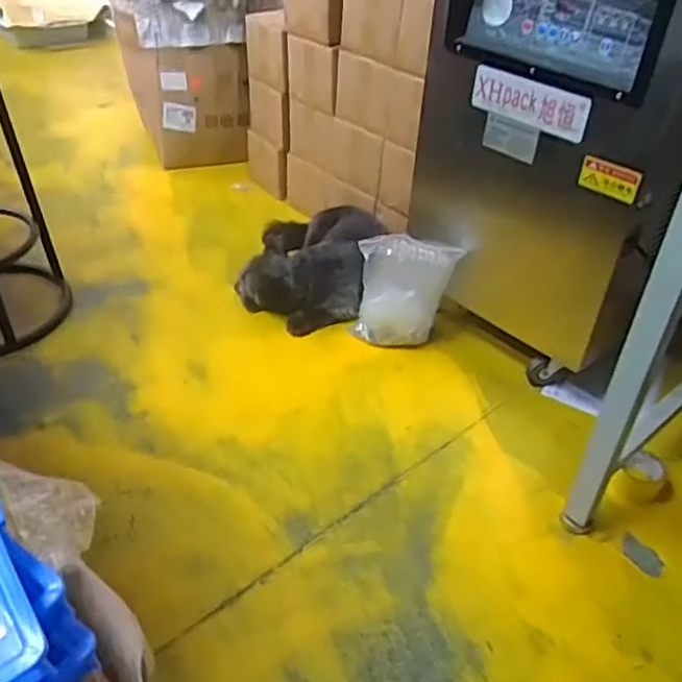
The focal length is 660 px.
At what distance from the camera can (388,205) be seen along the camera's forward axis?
5.261ft

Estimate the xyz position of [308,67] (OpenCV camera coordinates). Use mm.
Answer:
(-82, -684, 1642)

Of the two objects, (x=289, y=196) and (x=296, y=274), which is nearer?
(x=296, y=274)

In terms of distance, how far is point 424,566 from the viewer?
3.259 ft

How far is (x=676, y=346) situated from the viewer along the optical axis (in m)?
1.15

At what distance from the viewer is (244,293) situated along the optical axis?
1505 millimetres

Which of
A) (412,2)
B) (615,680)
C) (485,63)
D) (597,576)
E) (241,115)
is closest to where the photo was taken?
(615,680)

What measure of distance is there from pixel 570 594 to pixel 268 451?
1.776ft

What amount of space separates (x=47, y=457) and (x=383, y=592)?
619 mm

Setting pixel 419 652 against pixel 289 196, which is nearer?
pixel 419 652

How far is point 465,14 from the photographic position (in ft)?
3.71

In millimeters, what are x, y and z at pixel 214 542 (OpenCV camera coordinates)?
(-199, 316, 1029)

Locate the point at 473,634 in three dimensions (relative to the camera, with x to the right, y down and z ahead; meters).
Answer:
(0.187, 0.413, 0.925)

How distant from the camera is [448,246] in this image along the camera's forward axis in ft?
4.25

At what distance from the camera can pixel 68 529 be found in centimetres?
61.6

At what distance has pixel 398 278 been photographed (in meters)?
1.30

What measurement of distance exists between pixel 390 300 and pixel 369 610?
620 millimetres

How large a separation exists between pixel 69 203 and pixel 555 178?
1.36 metres

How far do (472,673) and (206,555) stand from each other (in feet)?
1.38

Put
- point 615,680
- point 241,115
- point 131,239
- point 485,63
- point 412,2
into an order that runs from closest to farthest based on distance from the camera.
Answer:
point 615,680 < point 485,63 < point 412,2 < point 131,239 < point 241,115

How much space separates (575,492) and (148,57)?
65.44 inches

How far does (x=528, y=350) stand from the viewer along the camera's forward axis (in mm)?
1334
